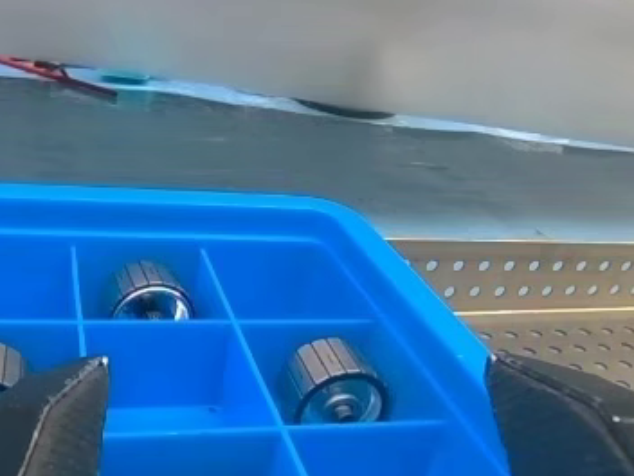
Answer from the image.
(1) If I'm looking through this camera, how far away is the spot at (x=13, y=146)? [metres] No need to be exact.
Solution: I'd say 0.47 metres.
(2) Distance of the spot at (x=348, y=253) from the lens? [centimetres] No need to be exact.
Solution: I'd estimate 28 centimetres.
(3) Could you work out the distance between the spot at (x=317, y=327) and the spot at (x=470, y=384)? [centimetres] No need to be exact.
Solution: Around 6 centimetres, point to point.
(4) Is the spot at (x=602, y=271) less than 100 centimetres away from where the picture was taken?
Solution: Yes
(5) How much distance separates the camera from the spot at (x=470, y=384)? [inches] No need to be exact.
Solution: I'd estimate 8 inches.
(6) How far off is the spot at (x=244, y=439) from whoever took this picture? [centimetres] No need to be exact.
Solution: Close to 18 centimetres.
